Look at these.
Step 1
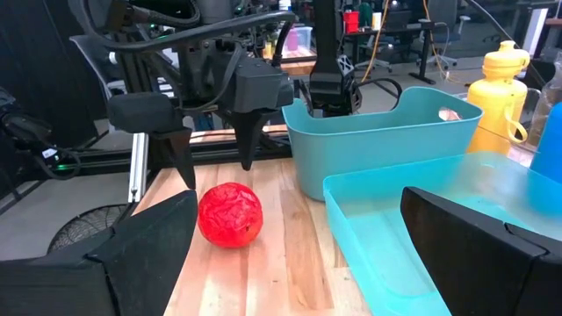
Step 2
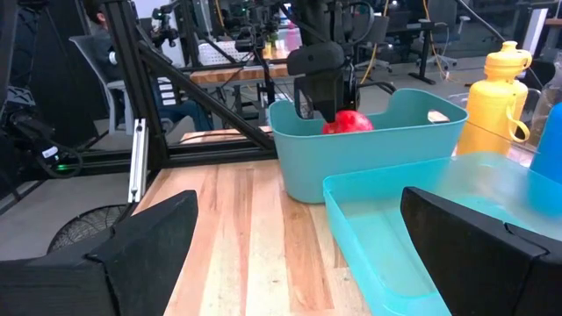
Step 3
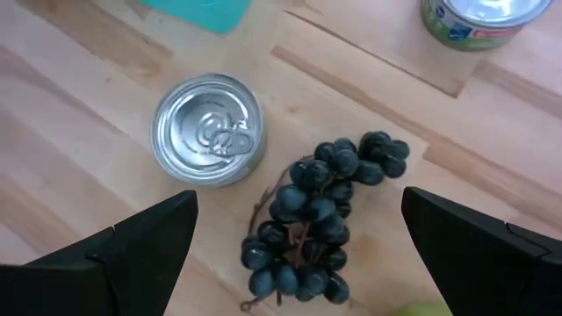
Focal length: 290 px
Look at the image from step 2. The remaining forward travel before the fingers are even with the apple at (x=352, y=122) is 30.1 cm.
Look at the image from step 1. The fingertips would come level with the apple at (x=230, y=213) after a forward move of 18.4 cm.
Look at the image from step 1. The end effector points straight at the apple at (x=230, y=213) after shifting 6.5 cm to the left and 11.9 cm down.
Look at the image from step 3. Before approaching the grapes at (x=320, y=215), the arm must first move 1.6 cm to the right and 4.0 cm down.
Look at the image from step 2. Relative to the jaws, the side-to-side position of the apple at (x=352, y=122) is 9.4 cm to the right.
